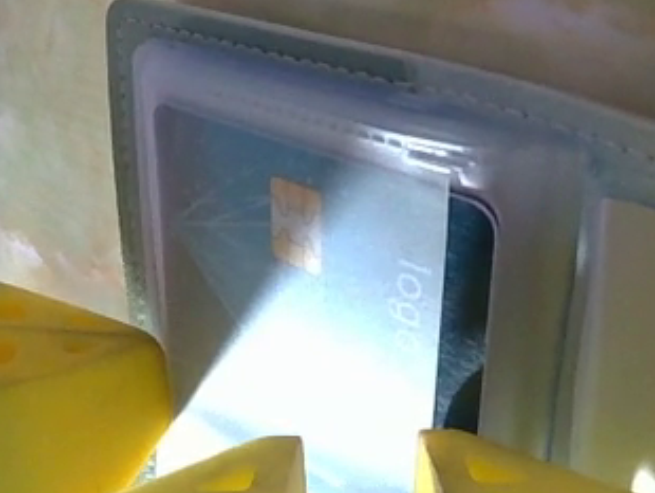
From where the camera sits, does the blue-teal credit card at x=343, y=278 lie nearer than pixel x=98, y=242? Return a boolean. True
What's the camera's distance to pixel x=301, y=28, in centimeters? 10.9 cm.
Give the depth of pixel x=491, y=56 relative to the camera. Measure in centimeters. 8.9 cm.
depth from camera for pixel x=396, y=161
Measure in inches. 3.5 in.
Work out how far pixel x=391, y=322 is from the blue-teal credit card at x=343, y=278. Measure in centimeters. 0.8 cm.
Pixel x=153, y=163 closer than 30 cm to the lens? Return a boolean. True
